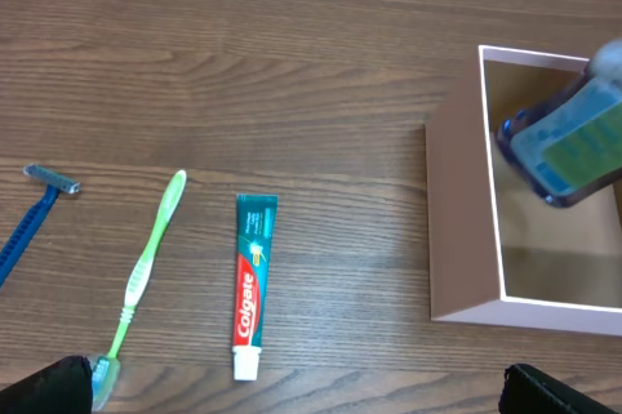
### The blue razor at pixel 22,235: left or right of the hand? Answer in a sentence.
Measured against the claw, the blue razor at pixel 22,235 lies left.

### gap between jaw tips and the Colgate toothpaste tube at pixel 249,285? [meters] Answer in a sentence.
The distance from the fingertips to the Colgate toothpaste tube at pixel 249,285 is 0.221 m.

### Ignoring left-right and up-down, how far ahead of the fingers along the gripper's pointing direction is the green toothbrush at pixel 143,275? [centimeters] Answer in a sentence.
Along the gripper's pointing direction, the green toothbrush at pixel 143,275 lies ahead of the fingertips by 19.9 cm.

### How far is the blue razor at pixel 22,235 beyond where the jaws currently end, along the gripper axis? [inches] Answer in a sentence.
The forward offset of the blue razor at pixel 22,235 from the gripper's fingertips along the tool axis is 8.4 in.

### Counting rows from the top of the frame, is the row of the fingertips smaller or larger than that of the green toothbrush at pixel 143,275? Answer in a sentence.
The row number is larger for the fingertips.

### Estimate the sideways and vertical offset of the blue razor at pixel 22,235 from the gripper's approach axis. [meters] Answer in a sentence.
It's 0.213 m left and 0.072 m down in the gripper's frame.

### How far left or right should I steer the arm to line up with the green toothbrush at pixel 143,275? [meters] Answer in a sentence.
Laterally, the green toothbrush at pixel 143,275 lies away from the gripper tips by 0.118 m left.

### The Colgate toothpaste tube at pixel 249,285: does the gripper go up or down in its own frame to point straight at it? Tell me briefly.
It's down.

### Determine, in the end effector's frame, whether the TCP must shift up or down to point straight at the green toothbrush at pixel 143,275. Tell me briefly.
Move the gripper down.

